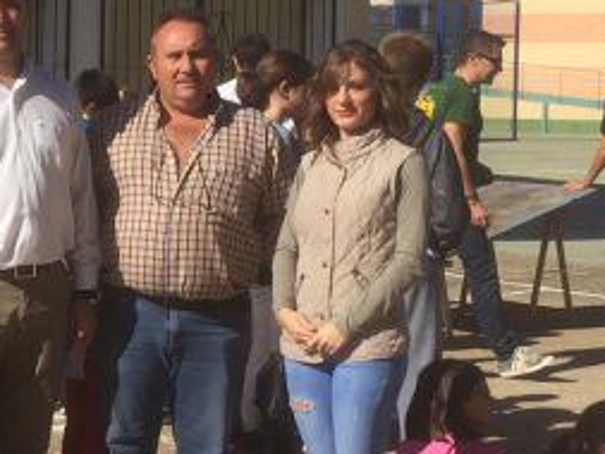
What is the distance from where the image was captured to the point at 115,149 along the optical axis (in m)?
5.93

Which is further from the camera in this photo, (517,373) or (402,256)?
(517,373)

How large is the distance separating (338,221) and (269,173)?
35 centimetres

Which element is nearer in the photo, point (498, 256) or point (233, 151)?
point (233, 151)

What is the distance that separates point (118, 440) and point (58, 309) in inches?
19.9

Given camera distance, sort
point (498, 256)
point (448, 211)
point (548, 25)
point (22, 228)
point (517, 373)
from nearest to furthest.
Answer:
point (22, 228) < point (448, 211) < point (517, 373) < point (498, 256) < point (548, 25)

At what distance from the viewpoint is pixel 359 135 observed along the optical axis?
587cm

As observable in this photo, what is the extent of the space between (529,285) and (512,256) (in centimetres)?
224

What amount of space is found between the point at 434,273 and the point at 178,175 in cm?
280

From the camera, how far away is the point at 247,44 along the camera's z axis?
8.30 m

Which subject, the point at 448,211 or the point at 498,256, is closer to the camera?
the point at 448,211

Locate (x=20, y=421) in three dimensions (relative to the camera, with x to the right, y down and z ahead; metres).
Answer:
(-0.88, 0.61, 5.77)

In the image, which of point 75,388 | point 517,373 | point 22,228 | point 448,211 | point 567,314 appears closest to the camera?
point 22,228

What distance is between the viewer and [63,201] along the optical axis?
570 cm

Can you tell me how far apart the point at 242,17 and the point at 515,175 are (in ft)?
44.5

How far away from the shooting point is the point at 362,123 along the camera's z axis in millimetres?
5838

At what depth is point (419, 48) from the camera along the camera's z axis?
808 centimetres

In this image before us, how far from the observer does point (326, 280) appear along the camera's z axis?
18.9ft

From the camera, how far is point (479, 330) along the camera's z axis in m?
11.9

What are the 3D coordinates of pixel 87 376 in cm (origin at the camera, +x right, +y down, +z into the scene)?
(-74, 52, 639)

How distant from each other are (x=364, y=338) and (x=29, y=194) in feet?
3.63

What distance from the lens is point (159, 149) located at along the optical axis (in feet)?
19.3

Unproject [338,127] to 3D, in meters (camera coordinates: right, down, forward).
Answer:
(0.11, -0.31, 5.89)
